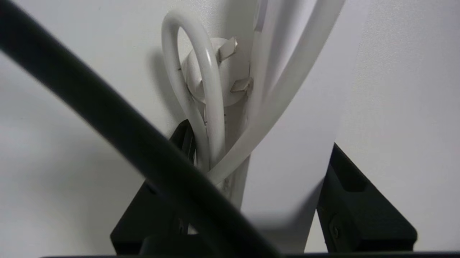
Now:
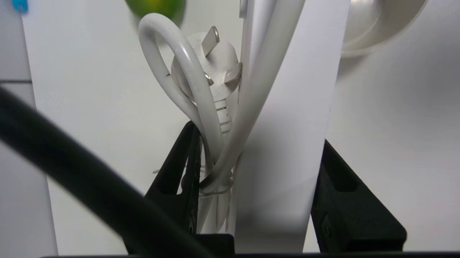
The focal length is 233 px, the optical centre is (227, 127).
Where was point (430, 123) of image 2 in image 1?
out of view
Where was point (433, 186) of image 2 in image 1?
out of view
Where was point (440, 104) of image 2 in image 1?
out of view
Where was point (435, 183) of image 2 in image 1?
out of view
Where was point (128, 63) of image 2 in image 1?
out of view
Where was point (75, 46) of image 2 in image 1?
out of view
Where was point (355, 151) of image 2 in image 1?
out of view
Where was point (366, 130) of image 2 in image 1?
out of view
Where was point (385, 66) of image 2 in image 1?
out of view
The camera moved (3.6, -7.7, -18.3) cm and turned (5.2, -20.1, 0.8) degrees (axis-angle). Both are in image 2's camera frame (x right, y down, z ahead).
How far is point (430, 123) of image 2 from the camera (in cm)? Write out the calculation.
Match in image 1: out of view, so can't triangulate
Depth by eye ≈ 23.5 cm
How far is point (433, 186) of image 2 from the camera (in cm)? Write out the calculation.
Match in image 1: out of view, so can't triangulate
Depth by eye ≈ 24.6 cm
